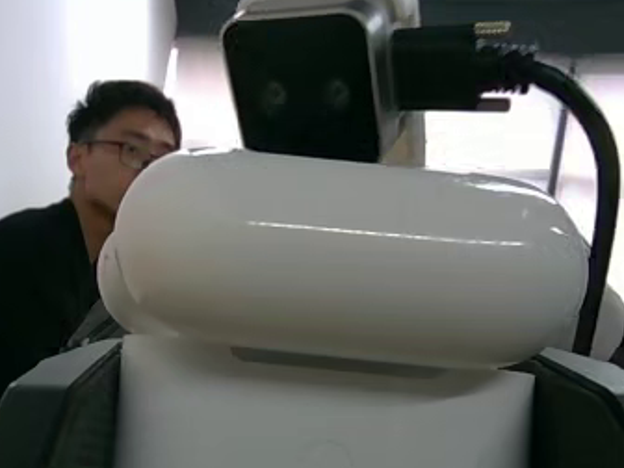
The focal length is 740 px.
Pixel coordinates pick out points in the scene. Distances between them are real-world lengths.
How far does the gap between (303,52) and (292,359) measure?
0.372 ft

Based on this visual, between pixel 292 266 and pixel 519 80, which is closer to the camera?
pixel 292 266

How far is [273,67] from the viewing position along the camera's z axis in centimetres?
18.7

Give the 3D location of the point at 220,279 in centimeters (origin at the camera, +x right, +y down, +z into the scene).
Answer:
(-1.0, 0.5, 7.8)

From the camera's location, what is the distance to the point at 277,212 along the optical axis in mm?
80

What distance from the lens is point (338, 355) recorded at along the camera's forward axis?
83 millimetres

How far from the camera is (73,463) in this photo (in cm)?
7.0

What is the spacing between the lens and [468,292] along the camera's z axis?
79mm

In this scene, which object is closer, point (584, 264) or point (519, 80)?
point (584, 264)

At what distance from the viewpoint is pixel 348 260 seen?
7.8 cm

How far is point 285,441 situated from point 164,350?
1.8cm

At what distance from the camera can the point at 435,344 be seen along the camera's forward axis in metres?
0.081

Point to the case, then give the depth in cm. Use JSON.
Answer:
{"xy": [324, 374], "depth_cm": 8.6}

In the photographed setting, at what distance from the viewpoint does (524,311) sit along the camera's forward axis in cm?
8.0

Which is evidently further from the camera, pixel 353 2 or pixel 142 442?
pixel 353 2

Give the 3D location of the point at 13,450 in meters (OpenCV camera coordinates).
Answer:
(-0.028, 0.020, 0.065)

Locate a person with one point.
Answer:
[54,288]

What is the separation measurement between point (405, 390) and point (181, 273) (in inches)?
1.18

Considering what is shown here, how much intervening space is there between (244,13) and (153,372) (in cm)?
13.0
